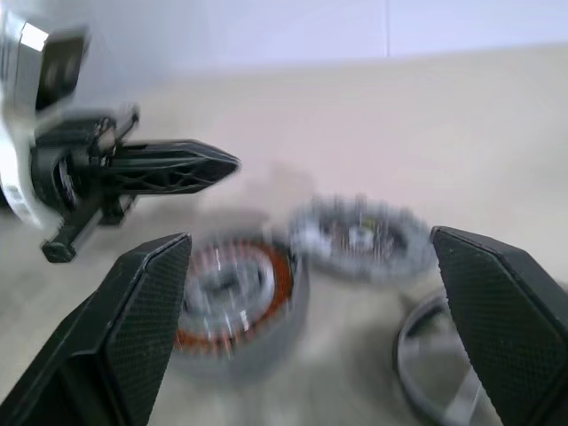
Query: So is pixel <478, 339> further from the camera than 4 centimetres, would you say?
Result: yep
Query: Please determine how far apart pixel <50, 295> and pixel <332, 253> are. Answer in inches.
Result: 8 inches
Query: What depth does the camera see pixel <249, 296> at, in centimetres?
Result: 18 centimetres
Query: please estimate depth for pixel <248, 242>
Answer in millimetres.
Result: 214 millimetres
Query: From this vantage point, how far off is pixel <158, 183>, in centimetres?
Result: 20 centimetres
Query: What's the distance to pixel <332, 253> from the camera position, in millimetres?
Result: 215 millimetres
